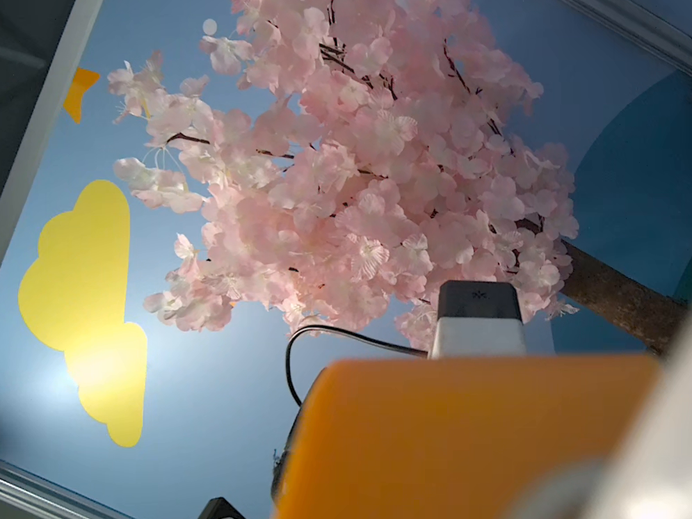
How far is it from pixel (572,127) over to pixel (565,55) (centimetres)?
Straight line: 10.3 centimetres.

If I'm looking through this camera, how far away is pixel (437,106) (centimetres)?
The camera is 45.1 centimetres from pixel (437,106).

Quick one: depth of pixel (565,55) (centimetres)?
Approximately 65.5 centimetres.

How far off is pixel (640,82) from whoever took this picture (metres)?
Roughly 0.631 metres from the viewpoint.

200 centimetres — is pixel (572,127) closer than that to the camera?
Yep

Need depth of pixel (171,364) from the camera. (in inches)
Roughly 32.7 inches from the viewpoint.

